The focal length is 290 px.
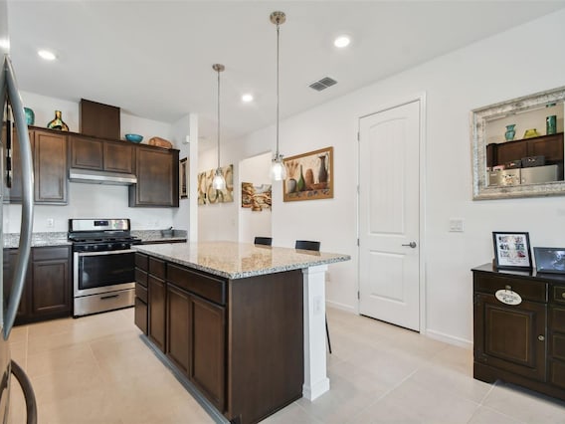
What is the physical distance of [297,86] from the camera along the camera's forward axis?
11.4 feet

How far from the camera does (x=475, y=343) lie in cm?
221

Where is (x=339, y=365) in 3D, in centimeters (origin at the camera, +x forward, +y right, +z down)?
(234, 45, 122)

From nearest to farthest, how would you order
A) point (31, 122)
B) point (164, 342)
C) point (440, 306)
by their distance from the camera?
1. point (164, 342)
2. point (440, 306)
3. point (31, 122)

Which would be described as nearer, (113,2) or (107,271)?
(113,2)

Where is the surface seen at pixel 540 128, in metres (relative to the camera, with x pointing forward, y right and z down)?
(2.34, 2.01, -0.65)

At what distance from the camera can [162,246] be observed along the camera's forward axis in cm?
284

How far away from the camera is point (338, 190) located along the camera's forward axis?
12.4ft

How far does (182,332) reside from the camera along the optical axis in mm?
2018

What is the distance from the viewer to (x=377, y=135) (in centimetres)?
338

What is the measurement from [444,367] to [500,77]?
2.44 m

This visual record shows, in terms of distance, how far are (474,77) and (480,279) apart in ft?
5.86

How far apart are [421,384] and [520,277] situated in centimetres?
100

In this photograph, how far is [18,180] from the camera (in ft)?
10.8

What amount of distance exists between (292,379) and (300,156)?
3067 mm

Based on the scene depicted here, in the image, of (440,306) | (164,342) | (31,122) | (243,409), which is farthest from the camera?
(31,122)

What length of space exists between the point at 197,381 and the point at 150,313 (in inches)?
38.5

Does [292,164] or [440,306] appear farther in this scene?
[292,164]

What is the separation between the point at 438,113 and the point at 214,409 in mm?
3102

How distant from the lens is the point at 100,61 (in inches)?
114

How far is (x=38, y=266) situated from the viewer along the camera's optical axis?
3.21 metres

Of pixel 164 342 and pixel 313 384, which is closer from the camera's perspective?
pixel 313 384

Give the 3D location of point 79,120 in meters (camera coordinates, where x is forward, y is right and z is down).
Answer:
(3.96, -2.82, -1.26)
